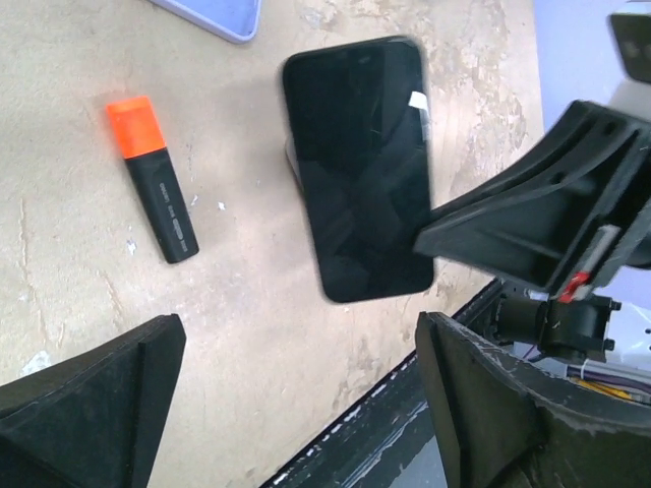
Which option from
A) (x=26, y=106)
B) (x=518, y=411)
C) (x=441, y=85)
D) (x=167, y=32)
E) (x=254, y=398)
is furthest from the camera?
(x=441, y=85)

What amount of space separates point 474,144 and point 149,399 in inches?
21.37

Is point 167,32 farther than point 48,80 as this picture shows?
Yes

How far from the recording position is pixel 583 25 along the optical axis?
2.189ft

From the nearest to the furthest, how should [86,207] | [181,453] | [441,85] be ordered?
[86,207], [181,453], [441,85]

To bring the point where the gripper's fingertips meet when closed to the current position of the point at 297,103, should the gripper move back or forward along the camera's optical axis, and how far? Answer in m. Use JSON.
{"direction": "forward", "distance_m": 0.062}

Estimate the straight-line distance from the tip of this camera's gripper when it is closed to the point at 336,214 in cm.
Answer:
9.8

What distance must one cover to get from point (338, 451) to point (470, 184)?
1.193 ft

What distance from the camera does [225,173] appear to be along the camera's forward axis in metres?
0.321

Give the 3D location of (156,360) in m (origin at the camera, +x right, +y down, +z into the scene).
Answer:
(-0.048, 0.033, 0.122)

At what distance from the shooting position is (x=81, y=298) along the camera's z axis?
25.8 cm

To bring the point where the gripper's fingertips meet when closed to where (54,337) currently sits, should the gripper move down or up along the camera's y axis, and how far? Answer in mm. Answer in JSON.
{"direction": "down", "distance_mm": 27}

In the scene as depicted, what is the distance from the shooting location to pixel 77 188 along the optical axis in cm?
25.4

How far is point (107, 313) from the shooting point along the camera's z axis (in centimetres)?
26.9

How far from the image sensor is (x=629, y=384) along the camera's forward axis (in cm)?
67.6

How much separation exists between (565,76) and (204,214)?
669mm

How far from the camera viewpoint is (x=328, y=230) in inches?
9.42

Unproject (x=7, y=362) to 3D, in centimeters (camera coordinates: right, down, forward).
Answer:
(-17.3, 6.5, 23.4)

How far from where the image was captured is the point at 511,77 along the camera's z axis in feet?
2.085

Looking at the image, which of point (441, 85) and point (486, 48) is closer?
point (441, 85)

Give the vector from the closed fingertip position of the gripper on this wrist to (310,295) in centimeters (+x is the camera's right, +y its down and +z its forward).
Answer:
(-0.5, 1.9, 23.8)

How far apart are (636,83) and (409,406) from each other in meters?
0.386

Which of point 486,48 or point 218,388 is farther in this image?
point 486,48

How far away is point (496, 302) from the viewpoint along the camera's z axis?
1.997 ft

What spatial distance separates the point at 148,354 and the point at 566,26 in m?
0.799

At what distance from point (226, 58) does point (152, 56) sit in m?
0.056

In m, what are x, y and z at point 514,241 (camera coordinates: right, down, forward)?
(0.103, -0.001, 0.238)
